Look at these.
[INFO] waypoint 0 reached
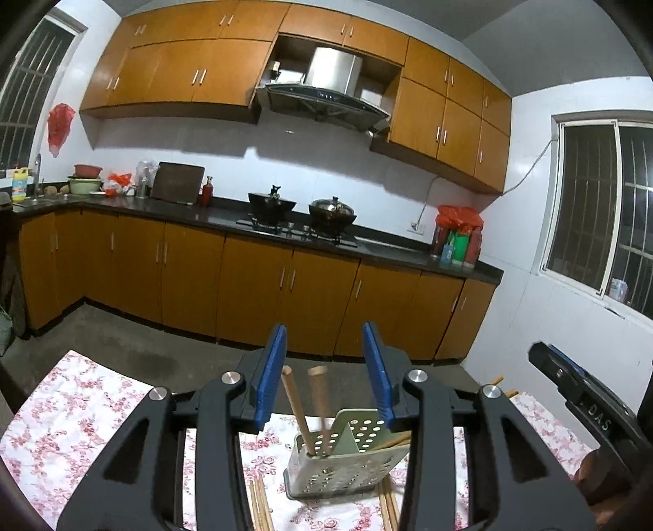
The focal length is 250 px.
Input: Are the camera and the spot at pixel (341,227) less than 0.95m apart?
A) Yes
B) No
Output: B) No
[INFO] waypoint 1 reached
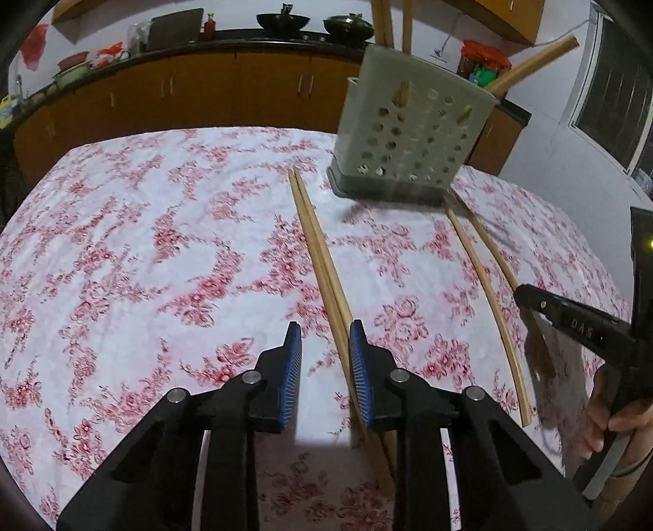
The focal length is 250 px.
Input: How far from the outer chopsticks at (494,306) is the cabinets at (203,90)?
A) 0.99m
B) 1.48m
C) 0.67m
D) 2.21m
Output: B) 1.48m
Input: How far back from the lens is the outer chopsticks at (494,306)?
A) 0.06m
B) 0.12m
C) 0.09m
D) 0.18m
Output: D) 0.18m
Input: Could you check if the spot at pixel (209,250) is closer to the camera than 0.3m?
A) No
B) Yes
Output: B) Yes
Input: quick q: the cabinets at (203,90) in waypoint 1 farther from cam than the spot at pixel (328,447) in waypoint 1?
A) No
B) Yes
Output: B) Yes
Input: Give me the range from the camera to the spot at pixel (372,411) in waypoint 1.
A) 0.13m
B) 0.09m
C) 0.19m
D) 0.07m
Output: D) 0.07m
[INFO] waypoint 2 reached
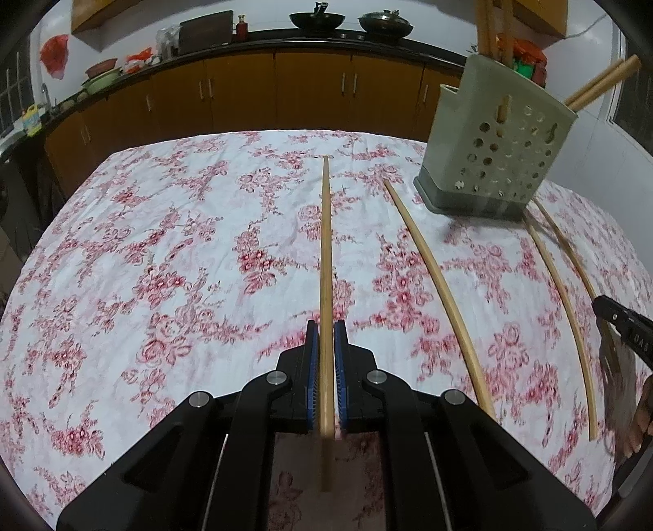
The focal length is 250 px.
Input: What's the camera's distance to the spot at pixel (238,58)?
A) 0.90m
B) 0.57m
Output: A) 0.90m
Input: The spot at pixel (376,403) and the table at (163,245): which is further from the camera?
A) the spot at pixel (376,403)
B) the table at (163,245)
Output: B) the table at (163,245)
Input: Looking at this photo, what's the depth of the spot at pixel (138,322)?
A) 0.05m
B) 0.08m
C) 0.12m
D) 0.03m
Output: C) 0.12m
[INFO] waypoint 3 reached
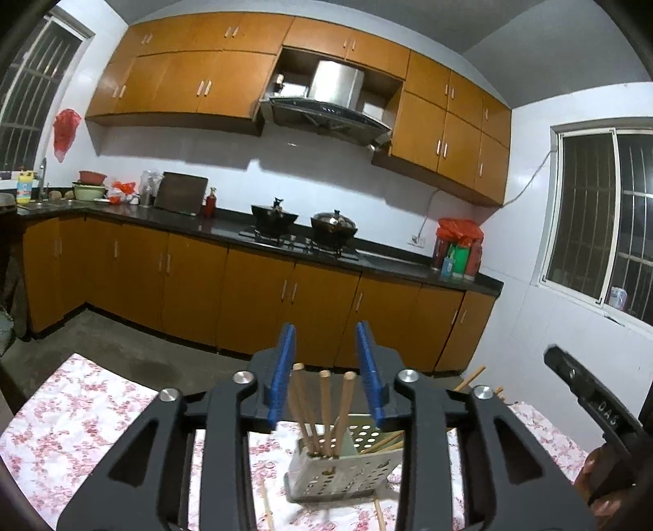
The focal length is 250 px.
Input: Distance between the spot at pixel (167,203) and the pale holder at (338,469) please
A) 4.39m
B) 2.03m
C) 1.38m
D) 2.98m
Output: B) 2.03m
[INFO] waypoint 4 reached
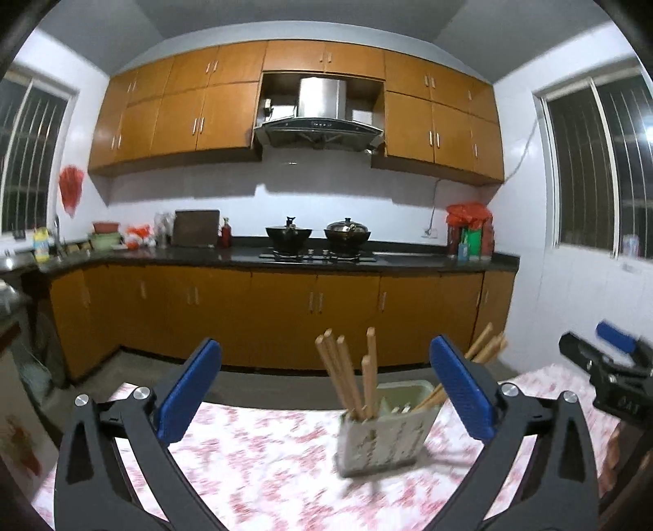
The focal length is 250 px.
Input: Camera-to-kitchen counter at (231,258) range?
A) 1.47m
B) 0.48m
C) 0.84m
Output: A) 1.47m
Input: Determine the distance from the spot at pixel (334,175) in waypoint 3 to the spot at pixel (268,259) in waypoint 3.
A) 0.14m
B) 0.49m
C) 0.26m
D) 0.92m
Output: D) 0.92m
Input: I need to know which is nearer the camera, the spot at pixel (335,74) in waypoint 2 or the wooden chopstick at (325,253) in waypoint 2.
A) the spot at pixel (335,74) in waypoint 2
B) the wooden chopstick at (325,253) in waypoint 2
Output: B) the wooden chopstick at (325,253) in waypoint 2
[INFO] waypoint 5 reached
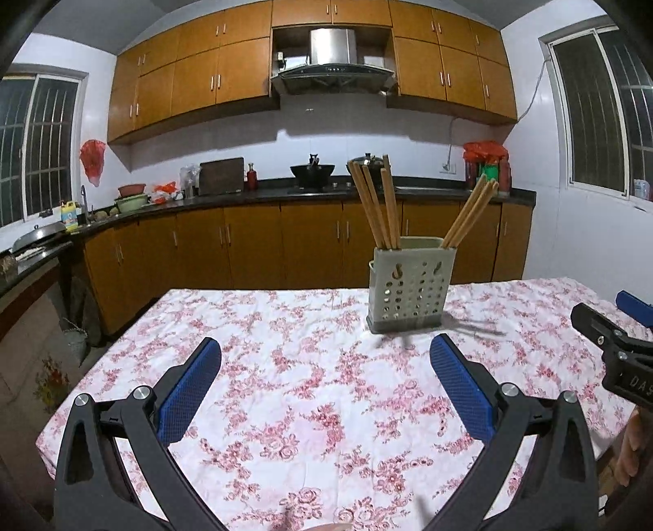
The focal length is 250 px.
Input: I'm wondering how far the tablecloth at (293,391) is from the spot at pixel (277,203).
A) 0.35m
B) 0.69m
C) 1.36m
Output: C) 1.36m
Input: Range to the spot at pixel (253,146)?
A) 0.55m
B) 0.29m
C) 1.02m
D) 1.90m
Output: D) 1.90m
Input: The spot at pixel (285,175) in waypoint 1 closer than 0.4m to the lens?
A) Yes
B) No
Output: A) Yes
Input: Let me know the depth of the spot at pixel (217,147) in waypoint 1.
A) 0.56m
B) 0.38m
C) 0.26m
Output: C) 0.26m
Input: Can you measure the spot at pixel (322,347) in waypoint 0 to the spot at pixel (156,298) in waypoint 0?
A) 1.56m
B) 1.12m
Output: B) 1.12m
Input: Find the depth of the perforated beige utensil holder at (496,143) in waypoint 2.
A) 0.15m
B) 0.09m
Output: A) 0.15m
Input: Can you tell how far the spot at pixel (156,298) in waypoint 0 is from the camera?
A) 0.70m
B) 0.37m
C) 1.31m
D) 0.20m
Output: C) 1.31m
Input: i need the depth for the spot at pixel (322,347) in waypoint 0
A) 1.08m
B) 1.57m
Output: B) 1.57m
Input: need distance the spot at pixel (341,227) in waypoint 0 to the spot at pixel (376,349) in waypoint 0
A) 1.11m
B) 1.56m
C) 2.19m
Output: B) 1.56m
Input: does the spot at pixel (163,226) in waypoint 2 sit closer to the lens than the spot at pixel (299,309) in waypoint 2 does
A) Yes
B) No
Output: B) No
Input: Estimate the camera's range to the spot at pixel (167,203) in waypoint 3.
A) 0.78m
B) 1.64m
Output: B) 1.64m
